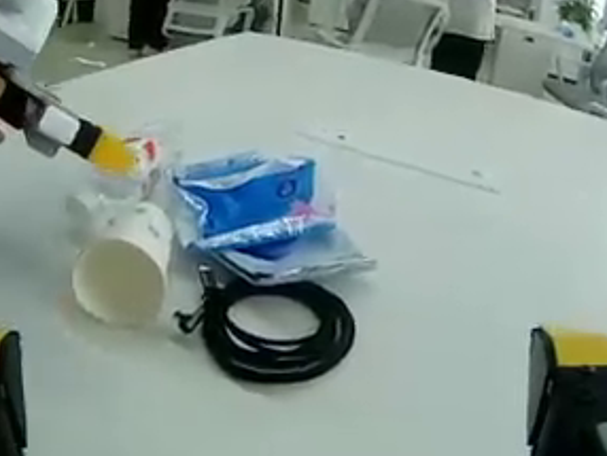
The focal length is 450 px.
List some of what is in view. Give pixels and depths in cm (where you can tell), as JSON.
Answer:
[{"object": "paper cup", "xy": [124, 266], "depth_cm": 27.8}, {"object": "tissue pack", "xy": [245, 204], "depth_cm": 37.5}, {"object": "cable", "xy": [272, 327]}]

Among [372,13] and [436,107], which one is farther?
[372,13]

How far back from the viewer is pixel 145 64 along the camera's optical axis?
84.4 centimetres

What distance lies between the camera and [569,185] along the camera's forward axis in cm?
58.1

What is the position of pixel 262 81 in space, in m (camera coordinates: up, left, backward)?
(0.280, 0.078, -0.822)

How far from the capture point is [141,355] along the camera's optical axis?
0.28 m

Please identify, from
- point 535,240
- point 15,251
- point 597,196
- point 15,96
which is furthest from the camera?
point 597,196

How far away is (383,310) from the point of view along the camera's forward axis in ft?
1.15

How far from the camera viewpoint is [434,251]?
1.393 ft

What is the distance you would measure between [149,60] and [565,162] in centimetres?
84.5

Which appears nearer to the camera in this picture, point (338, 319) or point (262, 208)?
point (338, 319)

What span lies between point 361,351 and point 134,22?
355.1 centimetres

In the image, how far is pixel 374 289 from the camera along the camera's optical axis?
371 millimetres

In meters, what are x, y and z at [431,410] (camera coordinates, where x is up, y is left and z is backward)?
(-0.124, -0.085, -0.273)

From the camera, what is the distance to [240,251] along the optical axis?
14.15 inches

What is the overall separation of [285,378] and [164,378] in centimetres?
7.8

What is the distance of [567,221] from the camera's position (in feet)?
1.63

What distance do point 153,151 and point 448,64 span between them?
8.664 ft
